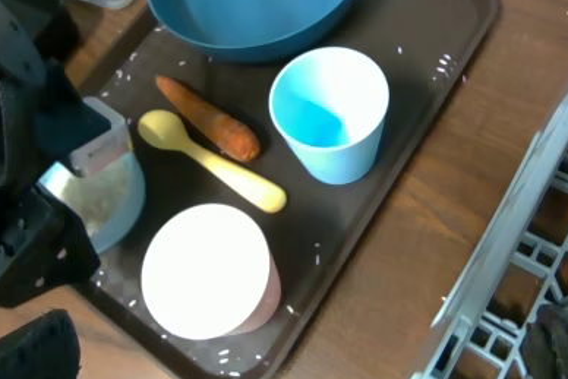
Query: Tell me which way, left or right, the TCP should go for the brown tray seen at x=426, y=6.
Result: Right
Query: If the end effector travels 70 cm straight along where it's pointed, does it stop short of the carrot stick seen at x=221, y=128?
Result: No
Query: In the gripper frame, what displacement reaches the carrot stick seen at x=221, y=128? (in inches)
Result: 2.3 in left, 2.0 in down, 11.3 in forward
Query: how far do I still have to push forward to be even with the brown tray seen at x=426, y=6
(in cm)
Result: 37.3 cm
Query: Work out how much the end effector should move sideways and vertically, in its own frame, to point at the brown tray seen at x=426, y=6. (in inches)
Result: 4.5 in right, 1.3 in up
